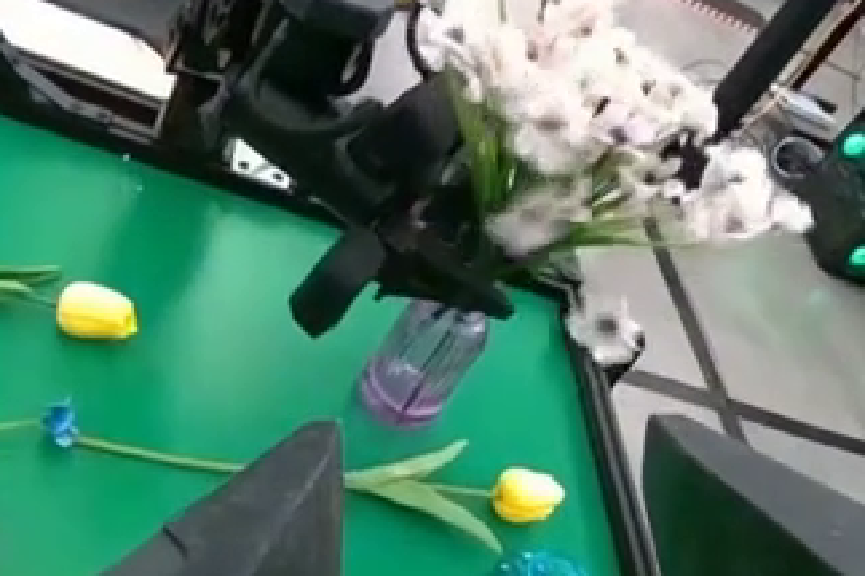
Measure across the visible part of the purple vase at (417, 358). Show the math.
Real size: about 6.1 cm
Edges: (383, 335), (456, 385)
Size in pixels = sqrt((456 - 383)^2 + (385 - 335)^2) = 88 px
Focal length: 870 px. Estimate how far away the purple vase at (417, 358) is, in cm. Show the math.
Depth = focal length * real size / size in pixels = 870 * 6.1 / 88 = 60.3 cm
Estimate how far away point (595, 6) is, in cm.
42.8
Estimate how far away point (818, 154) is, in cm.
376.3
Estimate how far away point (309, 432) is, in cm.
9.7
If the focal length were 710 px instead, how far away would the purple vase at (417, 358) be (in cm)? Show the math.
Depth = focal length * real size / size in pixels = 710 * 6.1 / 88 = 49.2 cm
